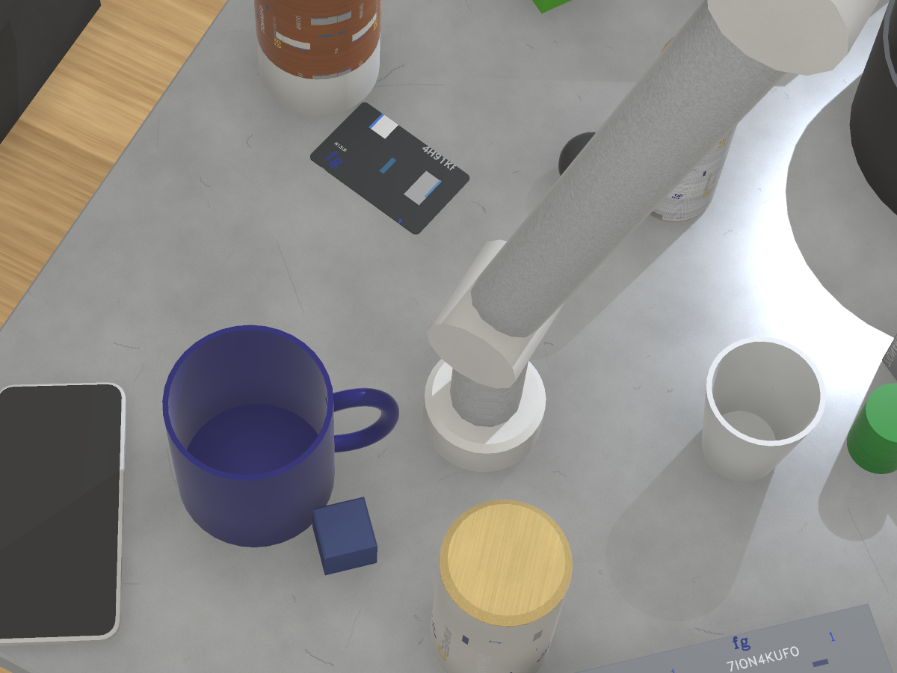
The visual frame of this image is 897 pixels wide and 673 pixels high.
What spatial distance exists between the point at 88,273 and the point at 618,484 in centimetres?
33.6

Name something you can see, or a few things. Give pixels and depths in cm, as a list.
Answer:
- card (389,167): 119.0 cm
- can (499,588): 94.6 cm

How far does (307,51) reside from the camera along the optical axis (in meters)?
1.143

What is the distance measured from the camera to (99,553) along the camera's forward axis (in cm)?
106.3

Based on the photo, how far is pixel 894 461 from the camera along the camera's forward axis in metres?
1.099

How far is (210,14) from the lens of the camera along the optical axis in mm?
1970

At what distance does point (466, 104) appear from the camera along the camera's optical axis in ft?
3.982

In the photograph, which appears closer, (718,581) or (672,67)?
(672,67)

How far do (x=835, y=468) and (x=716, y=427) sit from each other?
102 mm

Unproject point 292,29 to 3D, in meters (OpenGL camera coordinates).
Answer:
(-0.091, 0.178, -1.127)

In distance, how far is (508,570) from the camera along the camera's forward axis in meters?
0.950

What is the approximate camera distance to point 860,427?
3.585ft

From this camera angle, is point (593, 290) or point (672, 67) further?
point (593, 290)

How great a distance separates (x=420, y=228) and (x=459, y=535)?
0.271m

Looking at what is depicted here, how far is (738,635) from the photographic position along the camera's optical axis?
1.026 m

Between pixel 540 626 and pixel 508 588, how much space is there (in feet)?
0.096

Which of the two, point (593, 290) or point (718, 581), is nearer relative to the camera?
point (718, 581)

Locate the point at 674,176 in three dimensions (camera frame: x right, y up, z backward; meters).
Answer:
(0.091, 0.065, -0.783)
